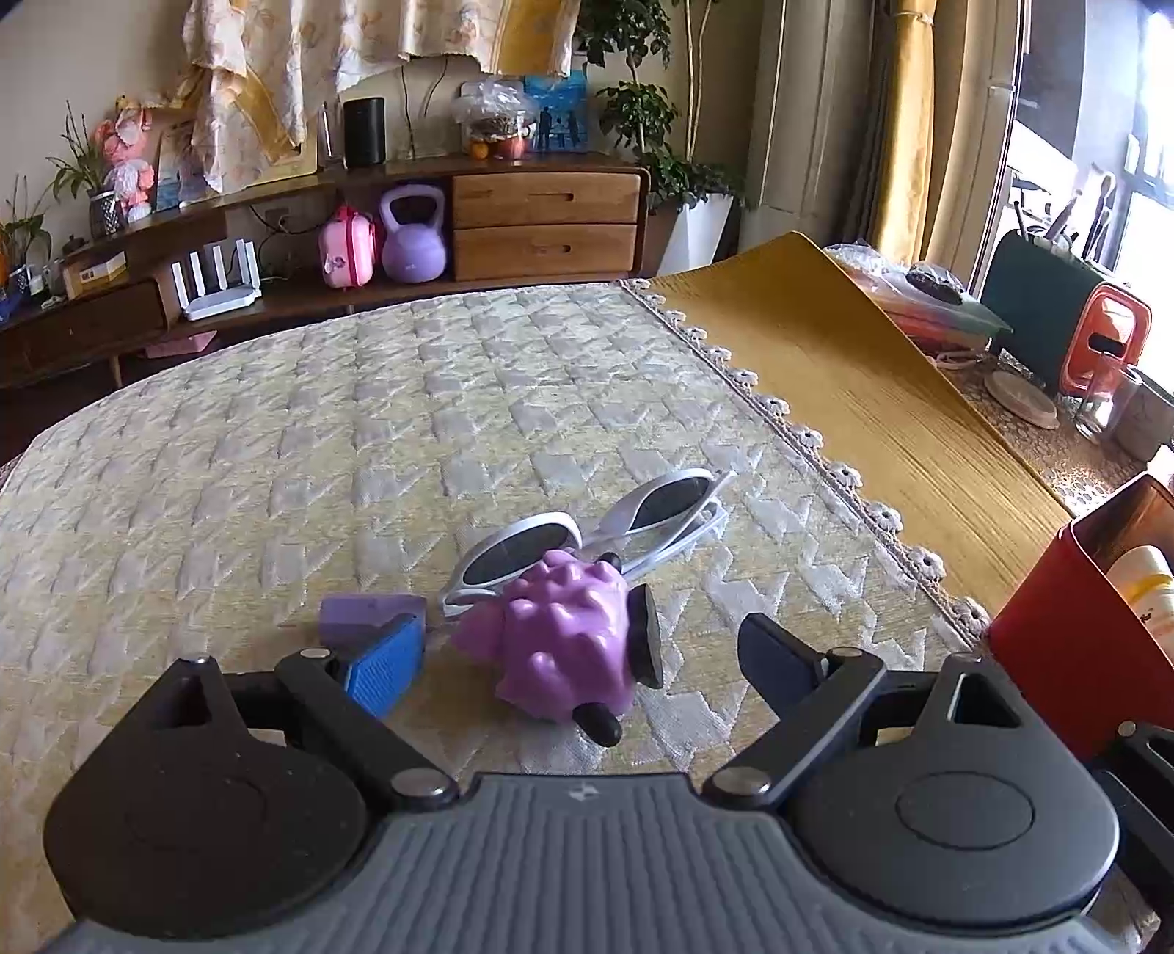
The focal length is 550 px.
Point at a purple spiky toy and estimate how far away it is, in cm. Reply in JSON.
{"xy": [569, 638], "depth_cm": 14.2}
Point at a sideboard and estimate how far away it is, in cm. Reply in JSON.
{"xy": [541, 221], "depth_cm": 132.8}
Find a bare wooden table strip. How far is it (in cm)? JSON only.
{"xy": [852, 382], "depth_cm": 36.6}
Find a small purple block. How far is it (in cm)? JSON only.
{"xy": [365, 612], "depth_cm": 17.4}
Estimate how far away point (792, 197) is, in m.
1.40
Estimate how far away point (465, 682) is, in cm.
17.4
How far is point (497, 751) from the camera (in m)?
0.15
